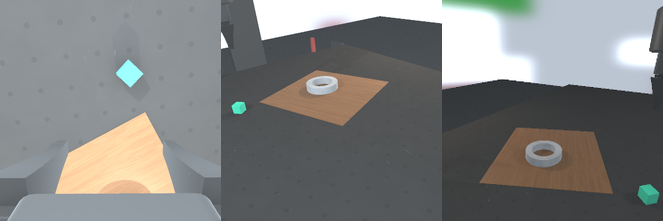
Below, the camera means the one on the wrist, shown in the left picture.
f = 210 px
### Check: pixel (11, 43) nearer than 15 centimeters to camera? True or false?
False.

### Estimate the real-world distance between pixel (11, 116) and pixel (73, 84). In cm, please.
Just about 12.0 centimeters.

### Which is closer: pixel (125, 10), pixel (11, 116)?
Looks like pixel (125, 10).

